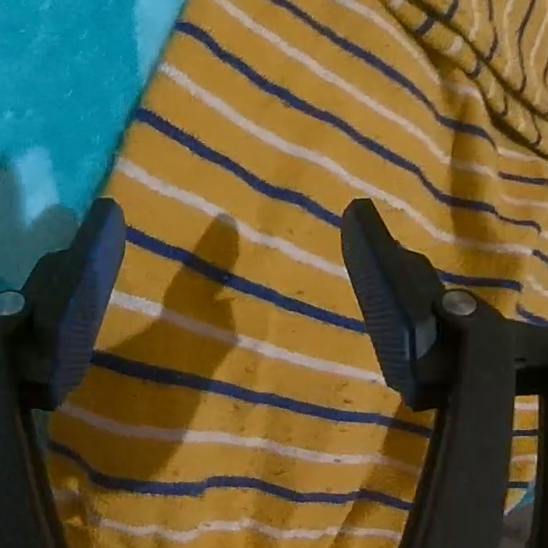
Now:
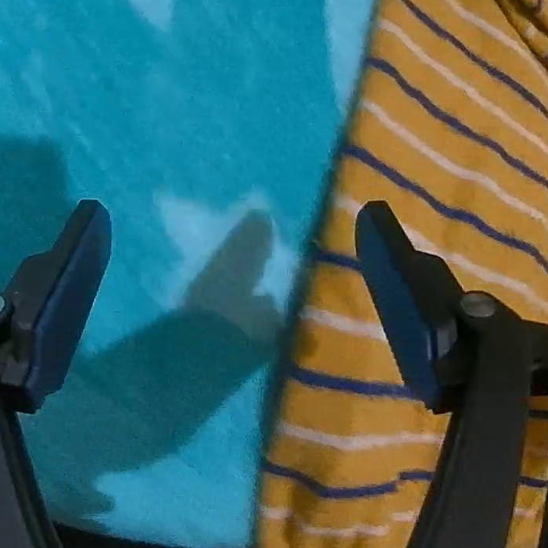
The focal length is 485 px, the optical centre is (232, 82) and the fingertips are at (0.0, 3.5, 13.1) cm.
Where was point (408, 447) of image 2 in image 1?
[226, 449]
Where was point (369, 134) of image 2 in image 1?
[167, 99]
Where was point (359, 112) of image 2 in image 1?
[156, 77]
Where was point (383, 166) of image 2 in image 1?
[183, 134]
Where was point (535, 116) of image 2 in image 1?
[401, 94]
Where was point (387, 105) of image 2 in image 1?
[192, 70]
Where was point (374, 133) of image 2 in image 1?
[174, 99]
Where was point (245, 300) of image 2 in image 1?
[17, 261]
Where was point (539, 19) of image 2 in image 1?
out of view
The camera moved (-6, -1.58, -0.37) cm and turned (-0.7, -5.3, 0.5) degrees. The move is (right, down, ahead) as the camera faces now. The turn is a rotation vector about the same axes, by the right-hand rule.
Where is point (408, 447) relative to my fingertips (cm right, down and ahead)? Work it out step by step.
In image 1: (226, 449)
Lens distortion: too large to triangulate
Depth ≈ 14.1 cm
Right of the camera ≈ 6.9 cm
Down from the camera ≈ 14.4 cm
From the fingertips = (right, down, depth) - fingertips = (6.9, 14.4, 14.1) - (0.0, 3.5, 13.1) = (6.9, 10.9, 1.0) cm
Between the fingers? no
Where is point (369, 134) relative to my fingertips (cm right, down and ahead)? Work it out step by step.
In image 1: (167, 99)
Lens distortion: small
Without the rotation = (167, 99) rotated by (0.7, 5.3, -0.5) degrees = (212, 93)
Shift in x = 212 - 369 = -157 px
Pixels from centre = 212 - 232 = -20 px
Depth = (focal length × move right - pixels from centre × move ahead) / shift = (485 × (-6) - (-20) × (-0.37)) / (-157) = (-2910 - 7.4) / (-157) = -2917.4 / (-157) = 18.6 cm
Right of the camera ≈ 5.4 cm
Down from the camera ≈ 2.1 cm
From the fingertips = (right, down, depth) - fingertips = (5.4, 2.1, 18.6) - (0.0, 3.5, 13.1) = (5.4, -1.4, 5.5) cm
Between the fingers? no
